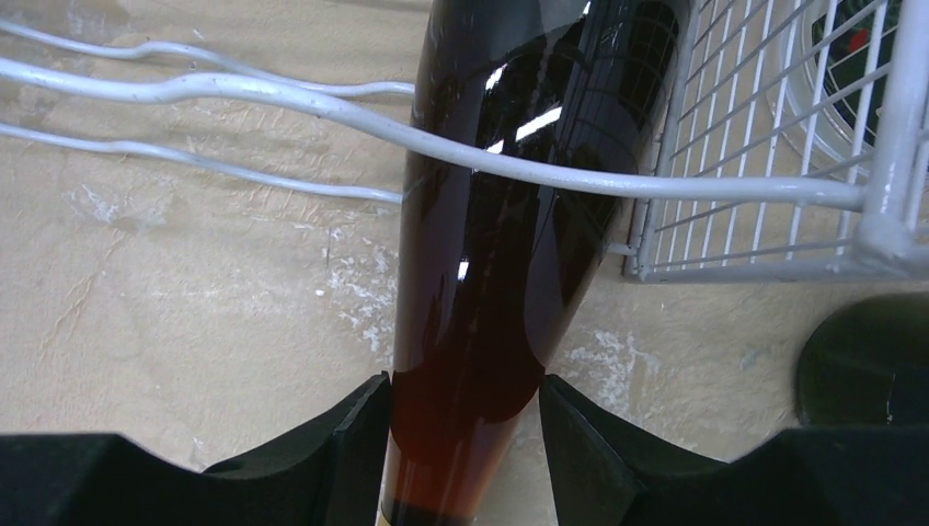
Measured at the fingertips, my distance to the dark bottle at [543, 84] is 8.9 cm.
